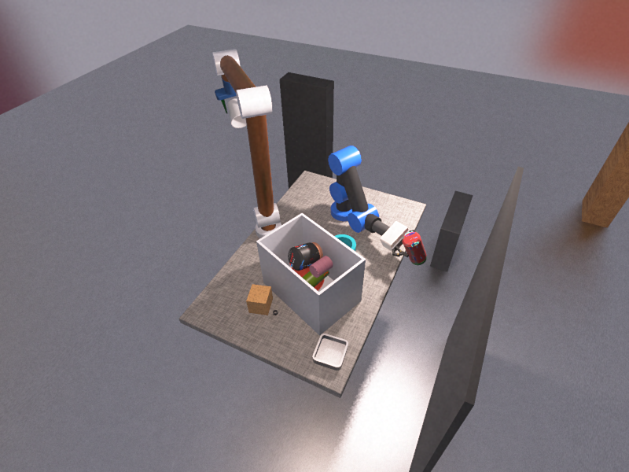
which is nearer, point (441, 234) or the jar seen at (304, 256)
The jar seen at (304, 256).
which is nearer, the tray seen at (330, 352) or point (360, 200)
The tray seen at (330, 352).
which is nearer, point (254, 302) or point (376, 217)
Point (254, 302).
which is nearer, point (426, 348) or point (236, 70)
Point (236, 70).
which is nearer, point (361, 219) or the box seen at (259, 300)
The box seen at (259, 300).
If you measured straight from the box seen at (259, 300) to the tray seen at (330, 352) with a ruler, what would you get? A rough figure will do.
About 0.3 m.
